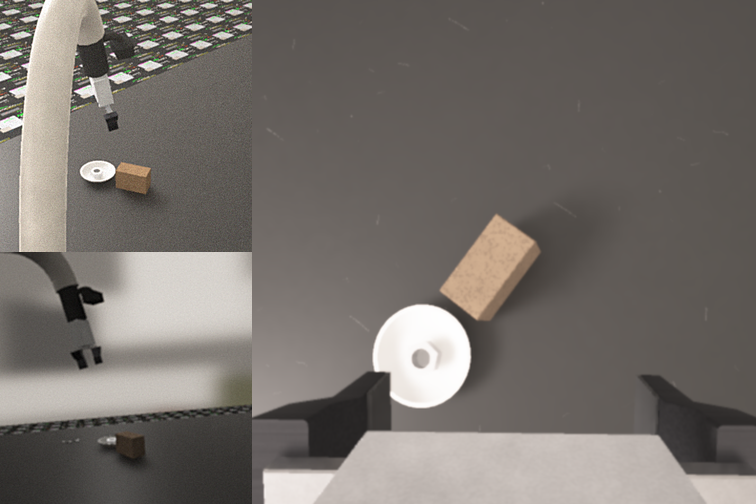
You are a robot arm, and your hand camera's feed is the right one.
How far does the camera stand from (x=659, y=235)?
0.35 metres

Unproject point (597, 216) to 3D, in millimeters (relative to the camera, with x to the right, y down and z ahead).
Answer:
(80, -30, 366)

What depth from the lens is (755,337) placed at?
330mm

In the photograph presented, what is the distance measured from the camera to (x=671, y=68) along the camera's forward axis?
0.38 m

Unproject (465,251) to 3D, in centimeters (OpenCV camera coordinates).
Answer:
(-3.4, 0.0, 38.1)

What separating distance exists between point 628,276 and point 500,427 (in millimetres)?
164

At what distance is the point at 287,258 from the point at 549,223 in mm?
247

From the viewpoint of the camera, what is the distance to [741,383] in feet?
1.07

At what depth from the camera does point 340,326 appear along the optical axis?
38.8 centimetres

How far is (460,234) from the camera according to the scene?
1.260 ft

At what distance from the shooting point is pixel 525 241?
1.061 ft

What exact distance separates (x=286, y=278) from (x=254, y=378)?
95mm

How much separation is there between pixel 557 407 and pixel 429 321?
0.13 m

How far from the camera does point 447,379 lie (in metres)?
0.36

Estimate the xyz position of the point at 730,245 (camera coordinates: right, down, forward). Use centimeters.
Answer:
(18.4, -0.5, 34.4)

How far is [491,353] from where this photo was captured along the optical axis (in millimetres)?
362

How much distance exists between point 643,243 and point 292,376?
33.2 centimetres
